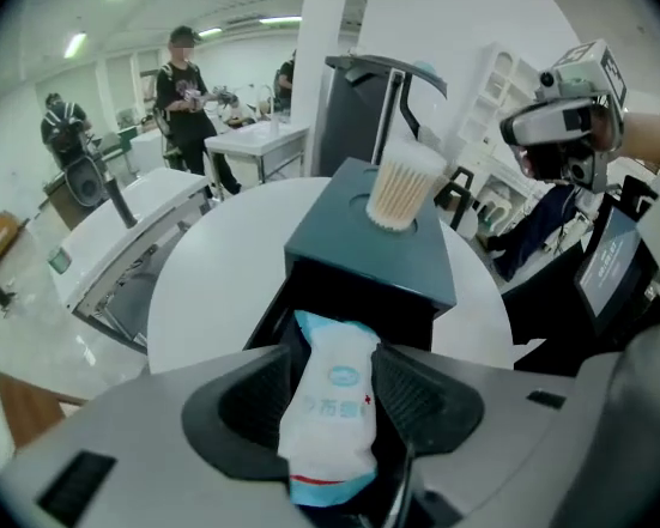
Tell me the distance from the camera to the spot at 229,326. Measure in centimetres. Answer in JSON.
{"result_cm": 17.9}
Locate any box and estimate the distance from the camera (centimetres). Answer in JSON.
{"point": [368, 236], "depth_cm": 18.0}
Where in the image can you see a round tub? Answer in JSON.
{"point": [399, 188]}
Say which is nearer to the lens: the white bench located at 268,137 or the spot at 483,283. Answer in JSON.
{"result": "spot at 483,283"}
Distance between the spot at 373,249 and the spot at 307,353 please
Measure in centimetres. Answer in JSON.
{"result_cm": 12.3}
